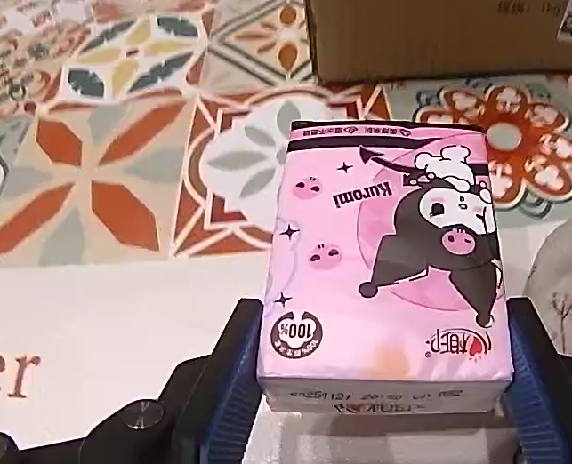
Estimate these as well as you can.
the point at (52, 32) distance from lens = 0.33 meters.
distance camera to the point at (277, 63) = 0.27 meters.
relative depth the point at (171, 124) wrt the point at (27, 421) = 0.09 meters.
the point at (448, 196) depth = 0.12 meters.
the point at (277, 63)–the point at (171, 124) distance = 0.07 meters.
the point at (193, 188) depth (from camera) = 0.22 meters.
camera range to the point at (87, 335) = 0.18 meters.
